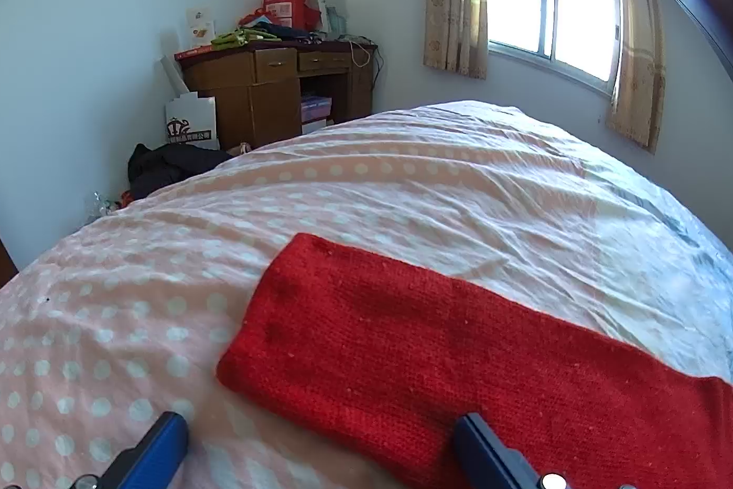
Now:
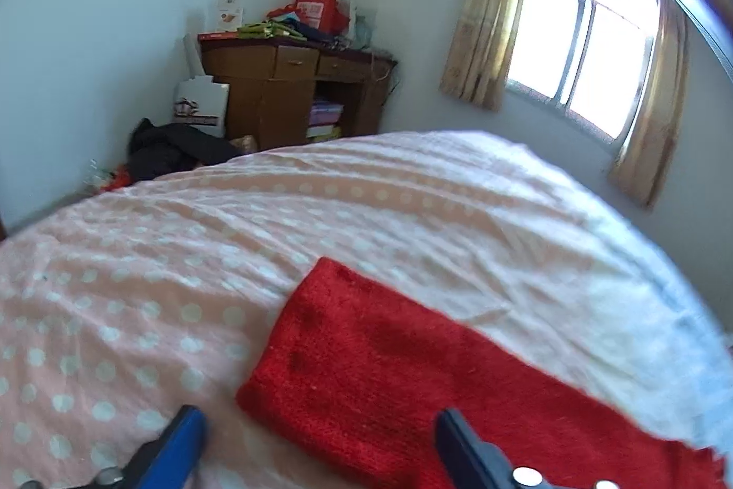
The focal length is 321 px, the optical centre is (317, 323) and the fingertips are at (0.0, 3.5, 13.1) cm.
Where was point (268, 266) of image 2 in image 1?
[249, 251]
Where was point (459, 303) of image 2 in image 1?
[451, 258]
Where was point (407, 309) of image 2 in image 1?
[390, 269]
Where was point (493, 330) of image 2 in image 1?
[490, 281]
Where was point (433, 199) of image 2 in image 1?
[415, 164]
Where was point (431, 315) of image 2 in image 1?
[416, 273]
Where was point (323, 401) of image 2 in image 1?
[303, 369]
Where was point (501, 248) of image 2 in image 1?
[494, 202]
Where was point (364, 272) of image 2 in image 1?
[344, 242]
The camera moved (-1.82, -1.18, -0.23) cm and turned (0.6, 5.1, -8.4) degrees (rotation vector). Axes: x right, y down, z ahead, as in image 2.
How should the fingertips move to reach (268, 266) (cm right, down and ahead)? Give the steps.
Same point in image 1: (249, 251)
Lens distortion: small
Corrected for the turn = (249, 251) rotated by (-0.6, -5.1, 8.4) degrees = (230, 242)
Shift in x = 230 − 268 = -38 px
Pixels from centre = 230 − 317 = -87 px
Depth = (focal length × move right − pixels from centre × move ahead) ÷ shift = (321 × (-1.82) − (-87) × (-0.23)) ÷ (-38) = (-584.22 − 20.01) ÷ (-38) = -604.23 ÷ (-38) = 15.9 cm
Right of the camera = (x − centre x) × depth ÷ focal length = (268 − 317) × 15.9 ÷ 321 = -2.4 cm
Down from the camera = (y − centre y) × depth ÷ focal length = (266 − 323) × 15.9 ÷ 321 = -2.8 cm
From the fingertips = (right, down, depth) − fingertips = (-2.4, -2.8, 15.9) − (0.0, 3.5, 13.1) = (-2.4, -6.3, 2.8) cm
Would the fingertips close on that exact spot? no
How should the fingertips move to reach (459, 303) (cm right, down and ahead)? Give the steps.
Same point in image 1: (451, 258)
Lens distortion: small
Corrected for the turn = (451, 258) rotated by (-0.6, -5.1, 8.4) degrees = (426, 281)
Shift in x = 426 − 459 = -33 px
Pixels from centre = 426 − 317 = 109 px
Depth = (focal length × move right − pixels from centre × move ahead) ÷ shift = (321 × (-1.82) − 109 × (-0.23)) ÷ (-33) = (-584.22 − (-25.07)) ÷ (-33) = -559.15 ÷ (-33) = 16.9 cm
Right of the camera ≈ 8.1 cm
Down from the camera ≈ -1.2 cm
From the fingertips = (right, down, depth) − fingertips = (8.1, -1.2, 16.9) − (0.0, 3.5, 13.1) = (8.1, -4.7, 3.8) cm
Would the fingertips close on that exact spot? no
